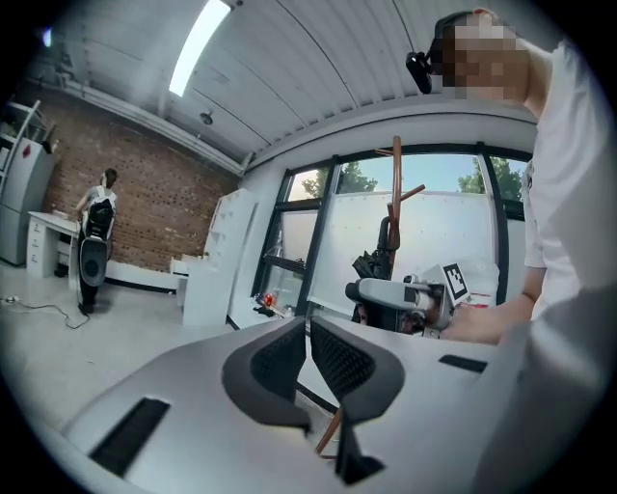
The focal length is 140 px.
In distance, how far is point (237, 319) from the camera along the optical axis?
1.755 meters

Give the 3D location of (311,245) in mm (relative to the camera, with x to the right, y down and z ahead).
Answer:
(28, 3, 1652)

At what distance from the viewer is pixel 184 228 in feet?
6.906

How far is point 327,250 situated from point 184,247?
2499 millimetres

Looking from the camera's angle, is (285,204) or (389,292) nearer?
(389,292)

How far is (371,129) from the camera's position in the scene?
4.033 feet

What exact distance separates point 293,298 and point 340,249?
0.909 metres

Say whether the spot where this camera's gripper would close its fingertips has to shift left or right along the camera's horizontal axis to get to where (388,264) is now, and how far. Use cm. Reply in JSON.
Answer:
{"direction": "right", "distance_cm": 20.9}

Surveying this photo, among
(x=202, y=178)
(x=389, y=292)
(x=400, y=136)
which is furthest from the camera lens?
(x=202, y=178)

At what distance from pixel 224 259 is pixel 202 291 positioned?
19.70 inches

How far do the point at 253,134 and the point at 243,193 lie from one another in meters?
1.098

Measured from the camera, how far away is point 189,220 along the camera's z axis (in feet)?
7.072

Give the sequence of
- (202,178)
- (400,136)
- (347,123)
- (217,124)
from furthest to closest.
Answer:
1. (202,178)
2. (217,124)
3. (347,123)
4. (400,136)

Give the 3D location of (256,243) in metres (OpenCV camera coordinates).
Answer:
(-0.784, -0.025, 2.094)

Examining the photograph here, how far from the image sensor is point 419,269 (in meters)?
1.035

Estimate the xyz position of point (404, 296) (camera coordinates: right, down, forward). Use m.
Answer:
(0.116, 0.063, 0.154)

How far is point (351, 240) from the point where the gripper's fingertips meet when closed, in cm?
142.7

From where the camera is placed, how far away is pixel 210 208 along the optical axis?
95.54 inches

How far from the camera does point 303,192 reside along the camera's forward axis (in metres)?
2.139

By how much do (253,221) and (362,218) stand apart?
1.483 m

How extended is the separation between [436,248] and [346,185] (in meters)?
1.208

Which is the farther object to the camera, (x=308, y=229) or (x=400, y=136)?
(x=308, y=229)

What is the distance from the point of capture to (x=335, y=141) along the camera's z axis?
153.2 centimetres

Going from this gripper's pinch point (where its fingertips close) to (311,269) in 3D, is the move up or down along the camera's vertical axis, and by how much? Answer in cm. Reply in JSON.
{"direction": "down", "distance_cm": 21.8}

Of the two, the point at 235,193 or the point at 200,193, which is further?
the point at 200,193

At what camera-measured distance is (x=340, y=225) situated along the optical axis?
5.195 ft

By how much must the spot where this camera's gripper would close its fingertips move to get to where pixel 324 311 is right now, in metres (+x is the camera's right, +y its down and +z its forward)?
(0.158, 0.679, 1.415)
